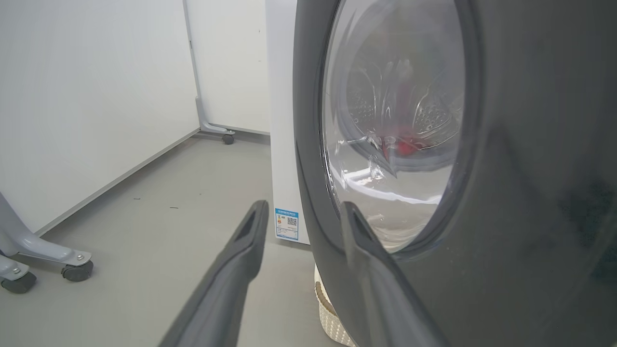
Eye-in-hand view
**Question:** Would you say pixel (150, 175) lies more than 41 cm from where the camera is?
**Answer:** Yes

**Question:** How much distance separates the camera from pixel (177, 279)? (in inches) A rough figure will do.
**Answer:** About 21 in

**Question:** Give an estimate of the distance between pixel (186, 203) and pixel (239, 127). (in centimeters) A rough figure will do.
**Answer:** About 48 cm

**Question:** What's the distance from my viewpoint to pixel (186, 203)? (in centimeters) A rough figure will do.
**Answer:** About 78 cm

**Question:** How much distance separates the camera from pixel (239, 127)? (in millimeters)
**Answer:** About 1131 mm

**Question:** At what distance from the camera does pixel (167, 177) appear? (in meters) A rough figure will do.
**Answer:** About 0.90 m

